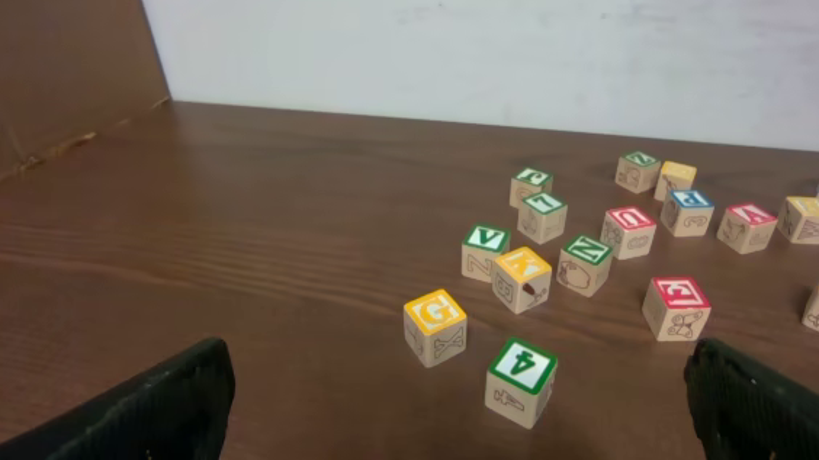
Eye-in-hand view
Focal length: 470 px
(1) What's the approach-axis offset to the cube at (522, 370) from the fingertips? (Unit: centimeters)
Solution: 11.8 centimeters
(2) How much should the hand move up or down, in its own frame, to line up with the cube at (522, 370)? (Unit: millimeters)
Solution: 124 millimeters down
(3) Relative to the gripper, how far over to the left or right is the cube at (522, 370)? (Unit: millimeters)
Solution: 36 millimeters right
